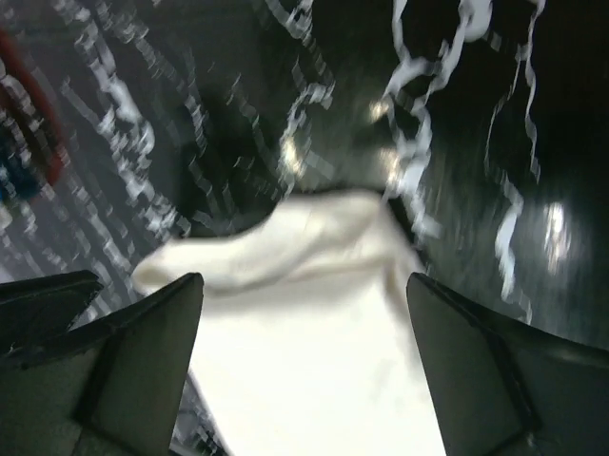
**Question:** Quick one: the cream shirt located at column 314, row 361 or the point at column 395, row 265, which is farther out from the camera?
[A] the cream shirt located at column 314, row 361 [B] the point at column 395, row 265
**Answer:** [A]

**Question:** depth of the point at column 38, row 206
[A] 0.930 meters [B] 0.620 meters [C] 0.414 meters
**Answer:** [C]

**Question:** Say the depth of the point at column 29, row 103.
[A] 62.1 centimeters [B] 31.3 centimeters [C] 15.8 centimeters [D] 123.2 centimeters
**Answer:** [B]

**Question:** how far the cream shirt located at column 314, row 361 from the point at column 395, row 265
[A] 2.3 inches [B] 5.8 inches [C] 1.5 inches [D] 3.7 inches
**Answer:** [D]

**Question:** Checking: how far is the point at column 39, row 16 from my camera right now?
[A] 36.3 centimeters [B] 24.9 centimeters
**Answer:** [B]

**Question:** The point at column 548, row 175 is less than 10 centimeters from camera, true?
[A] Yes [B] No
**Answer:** [B]

